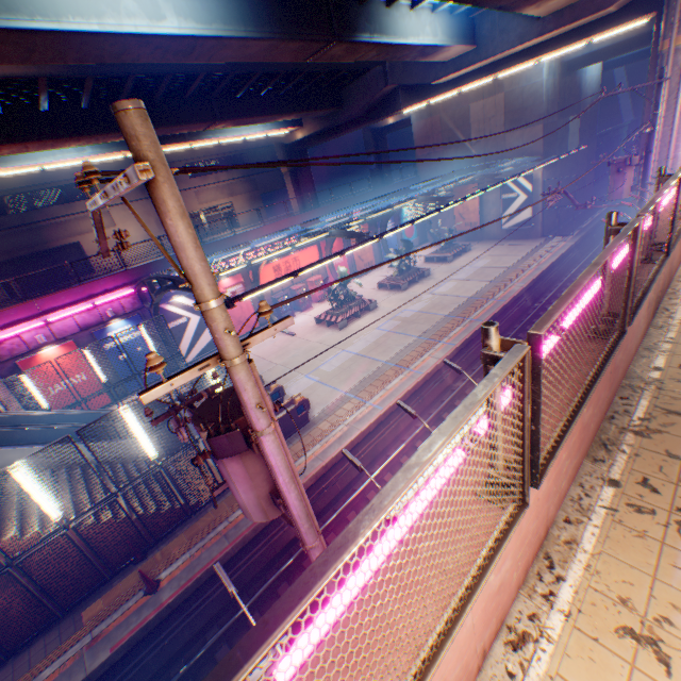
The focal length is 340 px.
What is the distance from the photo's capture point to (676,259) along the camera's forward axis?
20.9ft

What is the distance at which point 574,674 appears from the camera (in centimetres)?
224

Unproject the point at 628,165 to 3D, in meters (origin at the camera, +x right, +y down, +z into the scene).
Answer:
(11.76, -7.15, 13.91)

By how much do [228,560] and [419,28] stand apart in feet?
77.9

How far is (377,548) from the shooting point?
96.9 inches

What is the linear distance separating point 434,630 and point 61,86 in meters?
22.6

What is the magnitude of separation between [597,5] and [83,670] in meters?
30.5

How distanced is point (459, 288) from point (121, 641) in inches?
957

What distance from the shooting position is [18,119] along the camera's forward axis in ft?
51.5

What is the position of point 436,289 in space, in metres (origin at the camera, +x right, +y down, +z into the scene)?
(7.23, -3.80, 25.58)

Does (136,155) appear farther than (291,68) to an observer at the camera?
No

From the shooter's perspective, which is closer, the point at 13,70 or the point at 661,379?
the point at 661,379

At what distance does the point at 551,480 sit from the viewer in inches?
109

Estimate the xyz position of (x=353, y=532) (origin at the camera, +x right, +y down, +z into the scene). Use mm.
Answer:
(40, 578, 1024)

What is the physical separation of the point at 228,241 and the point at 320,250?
27.1ft

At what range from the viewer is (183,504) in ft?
37.6

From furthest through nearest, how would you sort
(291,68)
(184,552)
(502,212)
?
(502,212) → (291,68) → (184,552)

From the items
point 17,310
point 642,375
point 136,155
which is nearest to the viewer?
point 136,155

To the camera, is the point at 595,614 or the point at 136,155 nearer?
the point at 136,155

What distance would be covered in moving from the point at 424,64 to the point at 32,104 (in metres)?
21.7

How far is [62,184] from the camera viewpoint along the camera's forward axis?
3297 cm

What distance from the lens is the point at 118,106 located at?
7.11 ft

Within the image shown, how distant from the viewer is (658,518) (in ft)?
9.63
